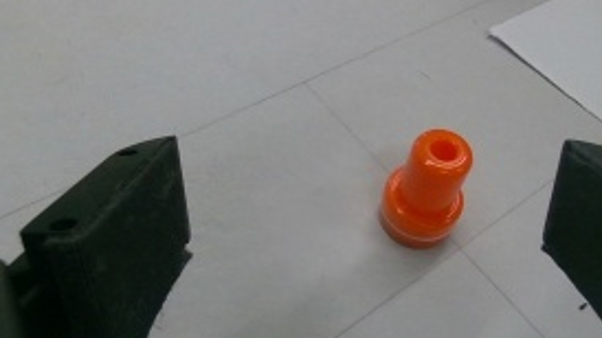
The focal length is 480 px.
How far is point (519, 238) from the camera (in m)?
0.16
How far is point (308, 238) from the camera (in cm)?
15.6
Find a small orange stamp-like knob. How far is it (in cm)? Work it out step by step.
Position in the image: (422, 198)
Edges: (401, 241), (455, 135)
Span in pixels = sqrt((455 - 401)^2 + (241 - 135)^2) = 119 px
Real span ≈ 3.8 cm
Distance from the camera = focal length * real span / span in pixels = 480 * 3.8 / 119 = 15.3 cm
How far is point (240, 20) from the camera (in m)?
0.21
